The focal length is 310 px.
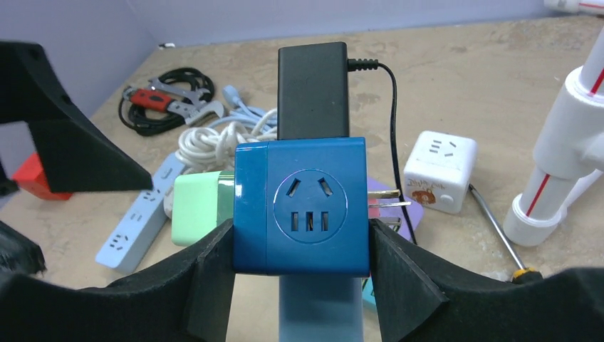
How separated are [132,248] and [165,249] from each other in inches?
1.46

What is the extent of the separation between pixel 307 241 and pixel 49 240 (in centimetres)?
50.5

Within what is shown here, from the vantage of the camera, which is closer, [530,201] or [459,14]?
[530,201]

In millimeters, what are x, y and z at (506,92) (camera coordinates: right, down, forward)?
(253, -105, 391)

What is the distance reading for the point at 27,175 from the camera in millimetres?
460

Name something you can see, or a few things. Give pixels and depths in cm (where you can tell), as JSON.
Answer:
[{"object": "light blue strip", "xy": [138, 221], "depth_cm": 38.6}, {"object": "blue cube socket", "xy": [303, 206], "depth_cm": 12.8}, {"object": "light green plug", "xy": [196, 206], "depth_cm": 16.4}, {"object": "white cube socket", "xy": [439, 171], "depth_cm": 28.2}, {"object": "screwdriver", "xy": [526, 274]}, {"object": "black adapter", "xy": [312, 89], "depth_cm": 14.7}]

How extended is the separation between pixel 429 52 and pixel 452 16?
0.116 meters

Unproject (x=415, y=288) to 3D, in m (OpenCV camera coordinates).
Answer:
(0.029, 0.031, 0.084)

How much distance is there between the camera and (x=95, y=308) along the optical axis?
0.047m

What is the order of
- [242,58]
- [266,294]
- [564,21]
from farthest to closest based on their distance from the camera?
[242,58] → [564,21] → [266,294]

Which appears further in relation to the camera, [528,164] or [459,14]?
[459,14]

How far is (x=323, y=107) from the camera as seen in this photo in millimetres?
144

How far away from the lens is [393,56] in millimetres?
497

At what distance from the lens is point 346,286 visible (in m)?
0.139

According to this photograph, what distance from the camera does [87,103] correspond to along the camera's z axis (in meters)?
0.664

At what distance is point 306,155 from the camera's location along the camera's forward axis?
130 millimetres

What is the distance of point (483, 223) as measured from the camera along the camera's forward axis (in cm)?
29.9

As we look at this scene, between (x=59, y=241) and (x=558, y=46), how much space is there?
2.471 feet
